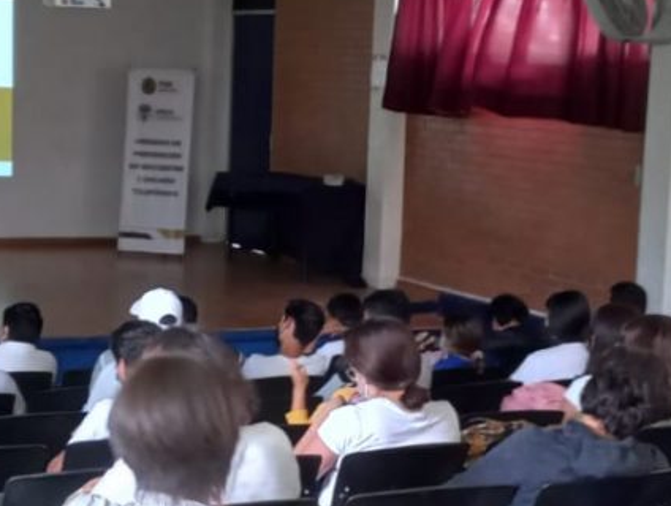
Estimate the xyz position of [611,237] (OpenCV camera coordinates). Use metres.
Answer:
(1.73, -0.09, 9.22)

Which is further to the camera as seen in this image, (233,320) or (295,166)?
(295,166)

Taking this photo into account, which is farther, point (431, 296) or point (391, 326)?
point (431, 296)

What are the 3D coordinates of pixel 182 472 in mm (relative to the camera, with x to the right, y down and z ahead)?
(-239, 344, 2246)

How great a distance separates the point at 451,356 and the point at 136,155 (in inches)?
273

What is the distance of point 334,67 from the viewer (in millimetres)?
11704

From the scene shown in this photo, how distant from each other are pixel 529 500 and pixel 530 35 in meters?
6.31

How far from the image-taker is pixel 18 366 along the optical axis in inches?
221

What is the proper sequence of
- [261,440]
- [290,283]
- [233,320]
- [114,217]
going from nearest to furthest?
[261,440] → [233,320] → [290,283] → [114,217]

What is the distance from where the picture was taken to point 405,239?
11077 millimetres

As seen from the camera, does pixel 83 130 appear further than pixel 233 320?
Yes

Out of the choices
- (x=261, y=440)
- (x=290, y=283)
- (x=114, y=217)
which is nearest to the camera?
(x=261, y=440)

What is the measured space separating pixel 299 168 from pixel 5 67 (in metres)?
2.64

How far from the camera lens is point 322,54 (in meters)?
11.9

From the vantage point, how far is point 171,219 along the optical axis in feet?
40.5

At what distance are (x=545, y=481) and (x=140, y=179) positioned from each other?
30.8 feet

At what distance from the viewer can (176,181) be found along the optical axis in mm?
12344

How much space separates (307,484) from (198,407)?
1.55 meters

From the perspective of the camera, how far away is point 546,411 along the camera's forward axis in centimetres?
460

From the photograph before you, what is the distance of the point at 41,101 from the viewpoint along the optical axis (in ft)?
40.5

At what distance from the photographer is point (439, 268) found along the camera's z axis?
1077cm

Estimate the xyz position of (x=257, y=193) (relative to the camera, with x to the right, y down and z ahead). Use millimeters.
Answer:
(-642, -485, 11794)

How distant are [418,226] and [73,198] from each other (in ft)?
11.2
